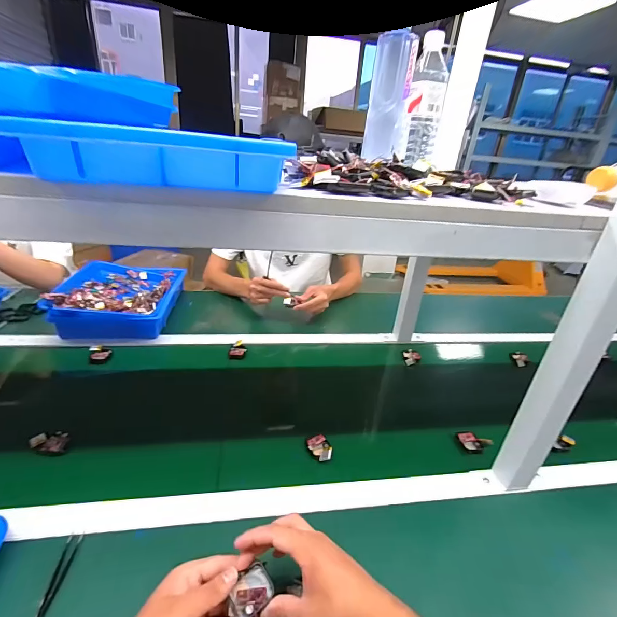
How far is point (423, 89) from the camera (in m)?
0.564
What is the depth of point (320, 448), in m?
0.562
